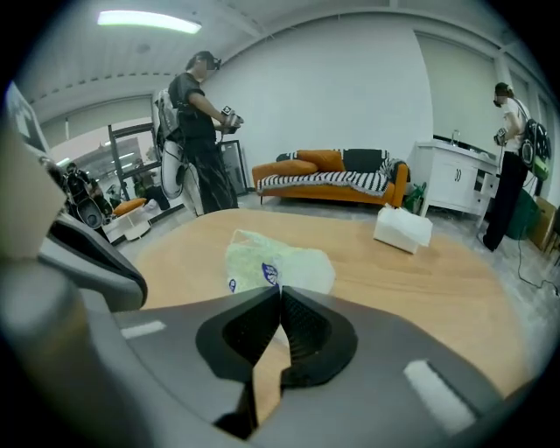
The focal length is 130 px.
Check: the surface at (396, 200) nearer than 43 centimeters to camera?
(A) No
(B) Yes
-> A
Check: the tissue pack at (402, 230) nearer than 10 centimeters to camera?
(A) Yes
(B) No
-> B
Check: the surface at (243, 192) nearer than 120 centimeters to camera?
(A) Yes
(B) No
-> B
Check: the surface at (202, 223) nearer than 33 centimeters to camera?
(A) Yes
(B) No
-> B
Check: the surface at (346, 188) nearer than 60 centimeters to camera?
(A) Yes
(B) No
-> B
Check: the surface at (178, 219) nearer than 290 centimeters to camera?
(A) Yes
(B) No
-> A
